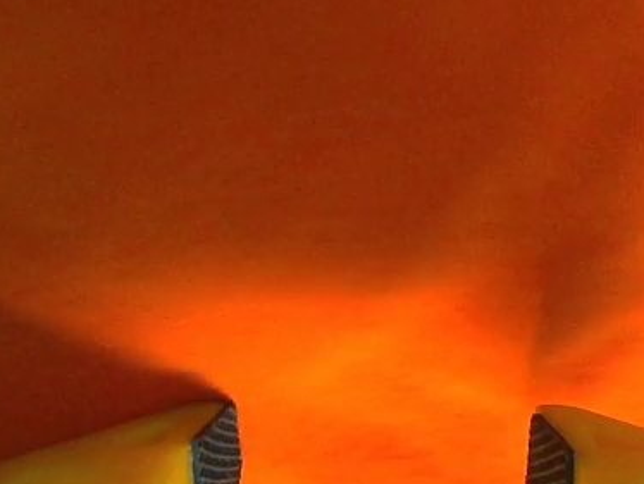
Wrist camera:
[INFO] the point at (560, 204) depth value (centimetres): 8.4
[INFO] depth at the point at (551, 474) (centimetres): 8.3
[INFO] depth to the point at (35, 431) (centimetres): 8.6
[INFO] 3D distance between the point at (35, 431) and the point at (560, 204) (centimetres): 7.1
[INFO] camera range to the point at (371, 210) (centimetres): 7.9
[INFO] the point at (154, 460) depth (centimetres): 7.6
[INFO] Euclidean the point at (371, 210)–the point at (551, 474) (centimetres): 4.0
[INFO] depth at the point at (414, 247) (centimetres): 8.3
